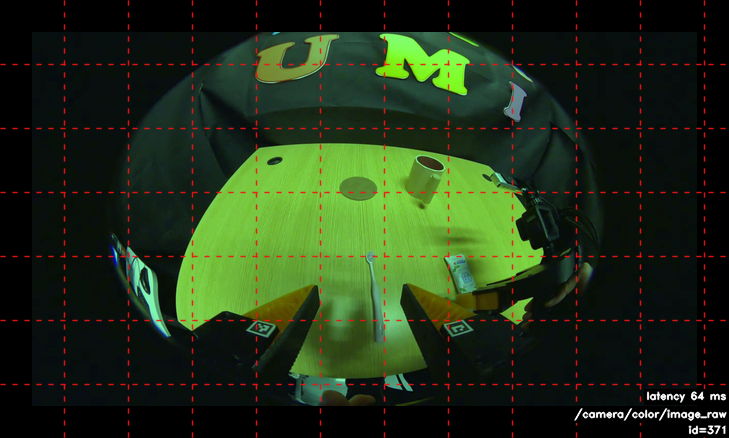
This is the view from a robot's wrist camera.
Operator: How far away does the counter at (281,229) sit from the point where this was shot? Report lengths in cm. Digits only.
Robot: 31.1
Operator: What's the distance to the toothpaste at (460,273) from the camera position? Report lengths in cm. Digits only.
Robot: 27.1
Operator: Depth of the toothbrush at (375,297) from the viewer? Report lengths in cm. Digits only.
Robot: 23.9
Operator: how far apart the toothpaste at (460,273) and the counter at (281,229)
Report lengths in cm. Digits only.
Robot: 37.2
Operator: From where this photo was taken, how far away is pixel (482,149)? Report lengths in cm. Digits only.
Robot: 56.6
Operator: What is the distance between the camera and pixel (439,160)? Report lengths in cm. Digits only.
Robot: 58.1
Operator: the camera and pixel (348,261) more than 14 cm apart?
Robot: yes
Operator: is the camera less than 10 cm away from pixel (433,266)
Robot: no
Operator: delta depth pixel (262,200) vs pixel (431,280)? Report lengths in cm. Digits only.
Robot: 8.9
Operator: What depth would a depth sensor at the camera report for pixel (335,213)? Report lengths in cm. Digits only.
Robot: 35.2
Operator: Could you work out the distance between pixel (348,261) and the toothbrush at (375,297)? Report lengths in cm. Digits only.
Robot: 8.4
